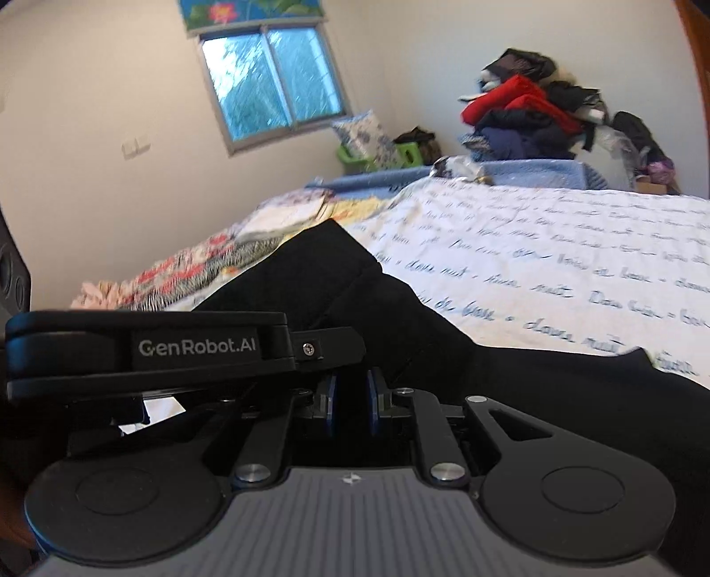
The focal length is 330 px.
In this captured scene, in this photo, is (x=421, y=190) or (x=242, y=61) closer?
(x=421, y=190)

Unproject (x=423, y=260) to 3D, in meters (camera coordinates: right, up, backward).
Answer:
(0.100, 0.056, -0.448)

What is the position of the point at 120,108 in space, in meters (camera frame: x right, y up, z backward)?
(-1.435, 1.198, -1.430)

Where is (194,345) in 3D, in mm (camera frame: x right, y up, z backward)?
(-37, -11, -72)

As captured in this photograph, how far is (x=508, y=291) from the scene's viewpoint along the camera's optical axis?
12.61 inches

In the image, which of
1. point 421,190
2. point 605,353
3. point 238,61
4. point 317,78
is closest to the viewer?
point 605,353

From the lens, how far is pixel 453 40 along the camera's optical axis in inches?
73.40

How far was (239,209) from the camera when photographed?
6.675ft

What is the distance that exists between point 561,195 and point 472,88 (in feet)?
6.993

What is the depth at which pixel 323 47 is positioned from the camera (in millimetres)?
2206

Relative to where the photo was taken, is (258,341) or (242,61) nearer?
(258,341)

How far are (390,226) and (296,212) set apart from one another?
1.823ft

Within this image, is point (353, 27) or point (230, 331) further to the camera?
point (353, 27)

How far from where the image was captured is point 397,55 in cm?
227.6

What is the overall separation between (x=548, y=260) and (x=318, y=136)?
2299 mm

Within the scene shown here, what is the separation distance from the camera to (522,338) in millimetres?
254

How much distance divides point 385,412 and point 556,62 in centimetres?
248.5

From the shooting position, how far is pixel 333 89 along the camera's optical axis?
237.5cm

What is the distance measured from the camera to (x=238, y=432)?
0.077 m

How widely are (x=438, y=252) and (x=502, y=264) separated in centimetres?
10.8

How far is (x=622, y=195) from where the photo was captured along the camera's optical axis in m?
0.444

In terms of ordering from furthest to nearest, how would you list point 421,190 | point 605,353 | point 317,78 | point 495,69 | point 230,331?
point 317,78
point 495,69
point 421,190
point 605,353
point 230,331

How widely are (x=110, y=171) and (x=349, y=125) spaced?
166.2 centimetres
